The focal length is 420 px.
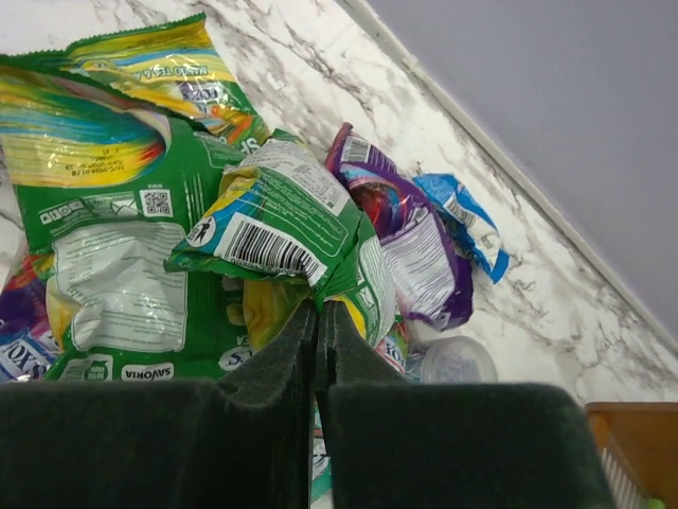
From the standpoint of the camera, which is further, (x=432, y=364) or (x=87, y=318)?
(x=432, y=364)

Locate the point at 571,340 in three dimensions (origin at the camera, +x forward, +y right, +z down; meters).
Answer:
(0.421, 0.235, 0.086)

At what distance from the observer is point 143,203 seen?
0.167 meters

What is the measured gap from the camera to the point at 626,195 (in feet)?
1.453

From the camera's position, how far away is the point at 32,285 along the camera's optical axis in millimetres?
189

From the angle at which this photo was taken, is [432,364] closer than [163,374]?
No

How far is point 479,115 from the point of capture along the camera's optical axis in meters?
0.451

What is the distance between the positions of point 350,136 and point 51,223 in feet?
0.641

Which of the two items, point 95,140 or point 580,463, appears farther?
point 95,140

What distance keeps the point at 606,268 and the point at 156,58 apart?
51.5 cm

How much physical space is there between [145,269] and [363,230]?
0.093 metres

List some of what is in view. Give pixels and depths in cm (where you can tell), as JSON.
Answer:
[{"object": "small clear cup", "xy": [456, 362]}, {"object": "green packet", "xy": [277, 217], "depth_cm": 14.8}]

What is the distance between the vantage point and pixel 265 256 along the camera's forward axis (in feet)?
0.469

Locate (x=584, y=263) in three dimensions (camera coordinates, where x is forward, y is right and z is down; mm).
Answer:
(476, 280, 8)

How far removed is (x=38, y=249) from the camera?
166 mm

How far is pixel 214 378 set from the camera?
193 mm

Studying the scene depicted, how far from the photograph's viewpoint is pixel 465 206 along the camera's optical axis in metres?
0.339

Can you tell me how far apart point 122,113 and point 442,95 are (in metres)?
0.339
